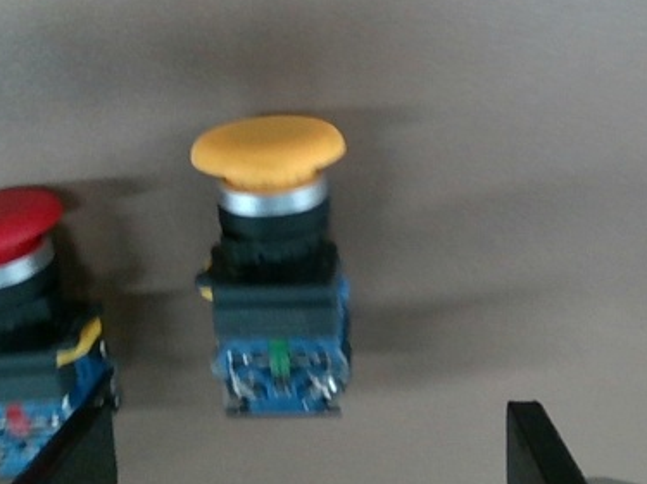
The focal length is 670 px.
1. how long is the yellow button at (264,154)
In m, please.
roughly 0.039m
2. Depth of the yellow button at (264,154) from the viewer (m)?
roughly 0.171m
